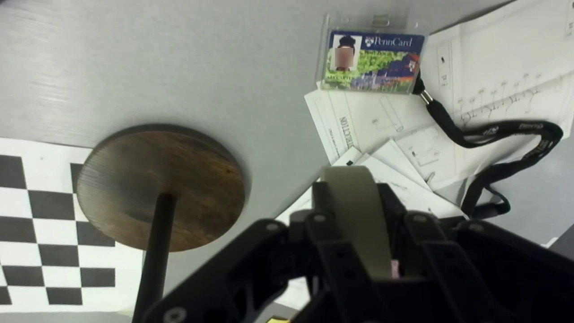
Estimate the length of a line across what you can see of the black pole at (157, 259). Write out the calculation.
True size ~ 1.8 cm
Edge pixels: (145, 257), (167, 261)
Apparent size = sqrt((167 - 145)**2 + (261 - 257)**2) = 22 px
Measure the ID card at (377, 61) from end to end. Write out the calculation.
True size ~ 8.8 cm
Edge pixels: (325, 59), (418, 64)
Apparent size = sqrt((418 - 325)**2 + (64 - 59)**2) = 93 px
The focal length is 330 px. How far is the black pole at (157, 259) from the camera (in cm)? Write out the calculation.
Depth = focal length * true size / apparent size = 330 * 1.8 / 22 = 27.0 cm
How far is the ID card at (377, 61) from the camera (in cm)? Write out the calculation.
Depth = focal length * true size / apparent size = 330 * 8.8 / 93 = 31.2 cm
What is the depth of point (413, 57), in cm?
30.4
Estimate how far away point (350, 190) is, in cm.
17.2
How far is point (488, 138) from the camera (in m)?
0.388
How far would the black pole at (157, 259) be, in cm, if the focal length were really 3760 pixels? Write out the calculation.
Depth = focal length * true size / apparent size = 3760 * 1.8 / 22 = 307.6 cm
